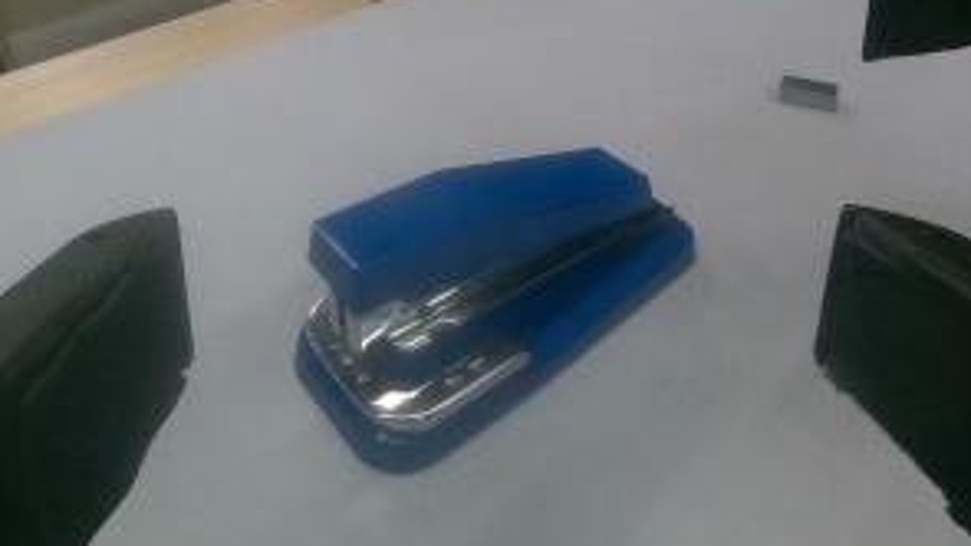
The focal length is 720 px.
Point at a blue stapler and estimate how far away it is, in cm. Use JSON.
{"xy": [488, 264], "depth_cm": 18.8}
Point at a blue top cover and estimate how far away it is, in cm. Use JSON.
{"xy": [482, 215], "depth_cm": 18.3}
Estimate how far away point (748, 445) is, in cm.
19.1
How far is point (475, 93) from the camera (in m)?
0.331
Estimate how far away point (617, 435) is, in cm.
19.3
